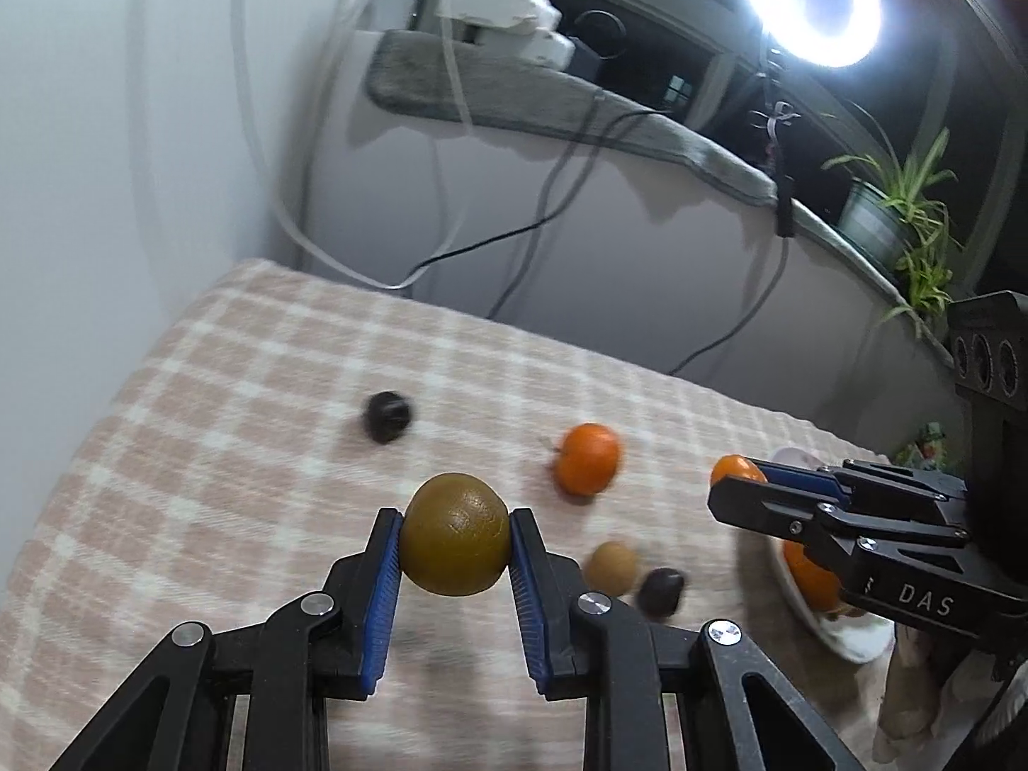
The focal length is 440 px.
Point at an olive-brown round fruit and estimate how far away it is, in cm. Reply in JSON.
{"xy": [454, 533], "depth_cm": 10.3}
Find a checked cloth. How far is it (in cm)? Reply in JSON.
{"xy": [216, 449], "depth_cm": 18.4}
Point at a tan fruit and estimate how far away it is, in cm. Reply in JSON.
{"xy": [613, 565], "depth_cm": 17.7}
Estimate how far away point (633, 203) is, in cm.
38.3
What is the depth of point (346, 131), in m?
0.355
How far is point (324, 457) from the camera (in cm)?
20.0
